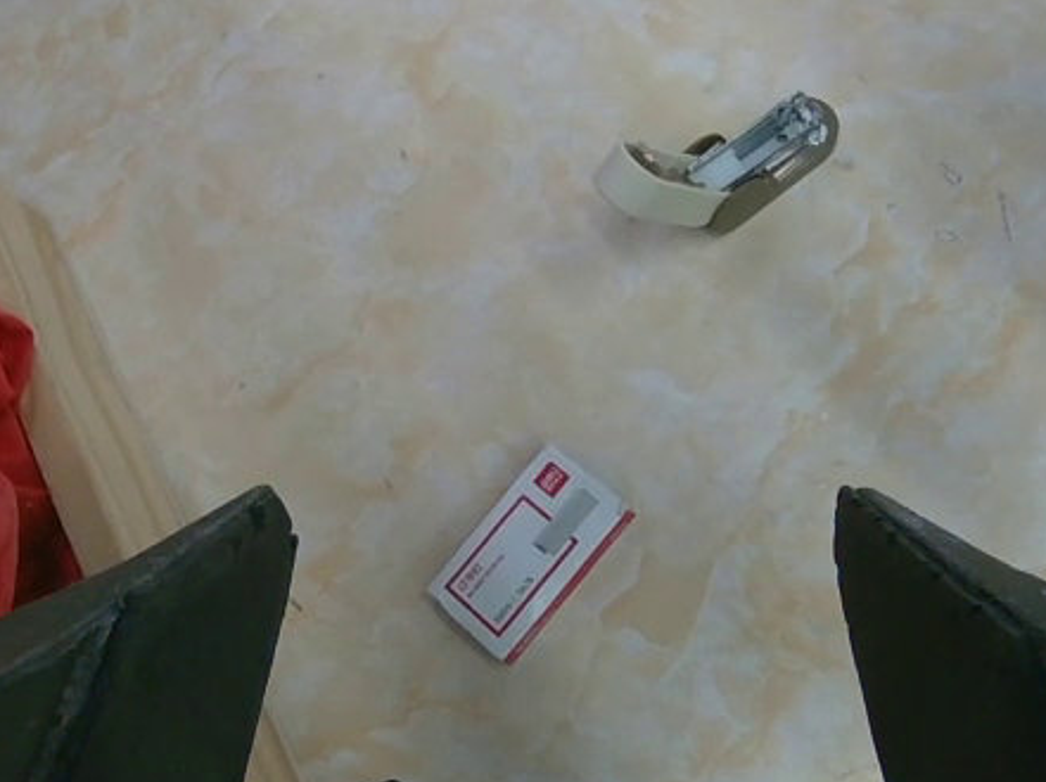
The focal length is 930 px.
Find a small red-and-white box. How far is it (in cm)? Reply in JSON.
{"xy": [553, 524], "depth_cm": 32.1}
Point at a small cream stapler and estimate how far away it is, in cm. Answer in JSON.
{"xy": [712, 186], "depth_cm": 33.4}
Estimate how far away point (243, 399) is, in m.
0.372
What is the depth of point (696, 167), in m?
0.337
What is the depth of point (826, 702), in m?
0.299
